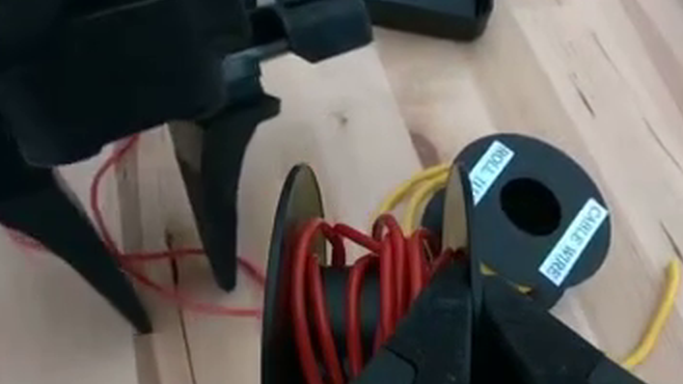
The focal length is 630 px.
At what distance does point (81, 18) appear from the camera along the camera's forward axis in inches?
5.34

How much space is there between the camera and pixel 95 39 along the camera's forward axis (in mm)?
138

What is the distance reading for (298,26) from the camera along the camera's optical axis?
0.208 m

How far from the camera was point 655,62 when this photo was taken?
33.9 centimetres

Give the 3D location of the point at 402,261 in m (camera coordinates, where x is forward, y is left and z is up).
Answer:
(0.114, -0.011, -0.013)

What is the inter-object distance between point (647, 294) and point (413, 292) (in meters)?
0.196

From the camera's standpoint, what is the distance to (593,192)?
239mm

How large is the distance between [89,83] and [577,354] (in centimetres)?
11.7

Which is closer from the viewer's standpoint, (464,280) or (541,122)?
(464,280)

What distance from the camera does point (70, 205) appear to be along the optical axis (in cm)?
19.9

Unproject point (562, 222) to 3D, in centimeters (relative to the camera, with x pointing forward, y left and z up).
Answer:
(22.8, -8.4, -1.2)

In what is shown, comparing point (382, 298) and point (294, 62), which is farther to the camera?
point (294, 62)

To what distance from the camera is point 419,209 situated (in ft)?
0.902

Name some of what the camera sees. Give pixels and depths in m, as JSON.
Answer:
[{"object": "spool", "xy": [355, 303], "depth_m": 0.112}]

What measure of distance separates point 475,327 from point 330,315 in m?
0.034

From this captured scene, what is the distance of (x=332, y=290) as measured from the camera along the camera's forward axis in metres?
0.116

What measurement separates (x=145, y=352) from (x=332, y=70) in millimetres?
159

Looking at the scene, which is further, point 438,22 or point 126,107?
point 438,22
